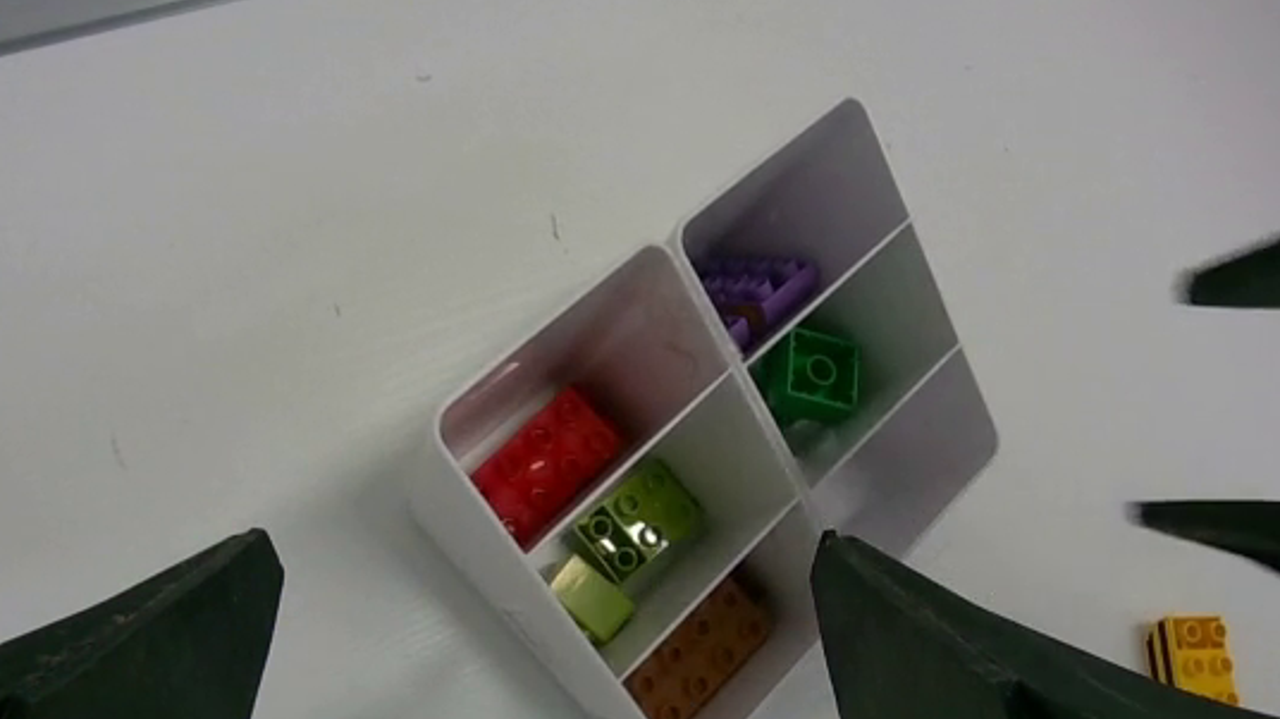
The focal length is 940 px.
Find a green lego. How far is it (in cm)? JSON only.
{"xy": [810, 369], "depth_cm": 39.9}
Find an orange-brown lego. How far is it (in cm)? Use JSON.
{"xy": [684, 672], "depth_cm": 36.9}
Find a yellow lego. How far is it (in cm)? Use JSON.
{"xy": [1188, 643], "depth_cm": 44.0}
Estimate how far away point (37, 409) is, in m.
0.355
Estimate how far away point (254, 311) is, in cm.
38.5
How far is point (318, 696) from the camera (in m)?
0.356
